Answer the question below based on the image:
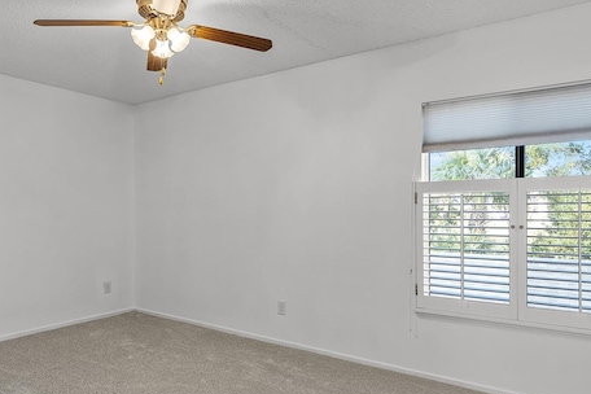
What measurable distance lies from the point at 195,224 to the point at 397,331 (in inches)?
90.9

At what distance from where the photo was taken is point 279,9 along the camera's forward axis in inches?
115

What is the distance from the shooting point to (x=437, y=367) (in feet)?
11.0

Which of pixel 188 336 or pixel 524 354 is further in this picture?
pixel 188 336

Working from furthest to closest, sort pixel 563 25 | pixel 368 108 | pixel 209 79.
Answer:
pixel 209 79
pixel 368 108
pixel 563 25

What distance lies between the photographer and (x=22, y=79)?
169 inches

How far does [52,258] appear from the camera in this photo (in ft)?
14.8

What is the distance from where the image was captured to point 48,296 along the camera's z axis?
175 inches

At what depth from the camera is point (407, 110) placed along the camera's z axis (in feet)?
11.6

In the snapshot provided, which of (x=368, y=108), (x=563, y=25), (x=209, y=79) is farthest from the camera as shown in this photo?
(x=209, y=79)

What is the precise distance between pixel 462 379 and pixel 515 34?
2.32 m

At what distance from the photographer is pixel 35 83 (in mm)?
4392

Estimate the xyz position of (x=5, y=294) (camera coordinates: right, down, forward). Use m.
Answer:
(-2.67, 0.90, 4.12)

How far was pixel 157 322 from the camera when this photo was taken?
4748 mm

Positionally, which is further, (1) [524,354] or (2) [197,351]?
(2) [197,351]

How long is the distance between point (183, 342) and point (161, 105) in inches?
101

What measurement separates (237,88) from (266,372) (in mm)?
2598

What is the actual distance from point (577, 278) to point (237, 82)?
10.4 ft

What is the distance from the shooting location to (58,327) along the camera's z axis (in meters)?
4.46

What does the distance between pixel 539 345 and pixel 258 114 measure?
2.86 metres

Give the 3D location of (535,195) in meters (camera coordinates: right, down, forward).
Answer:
(1.52, -0.01, 3.06)

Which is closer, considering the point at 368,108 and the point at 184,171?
the point at 368,108

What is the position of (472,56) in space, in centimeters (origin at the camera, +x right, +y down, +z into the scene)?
(120, -96, 330)
